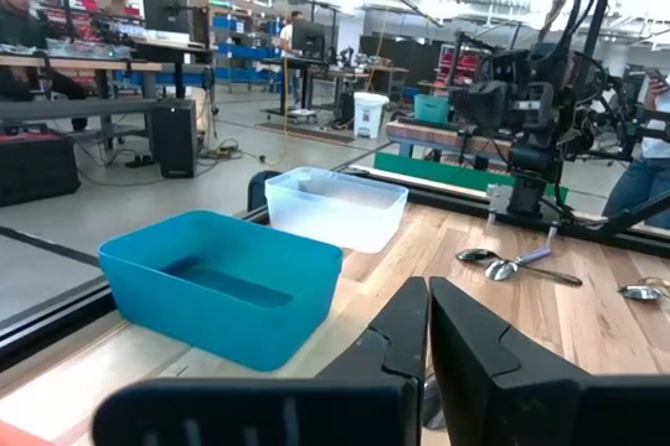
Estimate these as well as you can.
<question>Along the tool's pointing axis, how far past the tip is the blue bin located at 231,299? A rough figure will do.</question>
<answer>0.17m</answer>
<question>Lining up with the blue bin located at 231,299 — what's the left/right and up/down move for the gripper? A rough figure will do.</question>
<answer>left: 0.13m; down: 0.10m</answer>
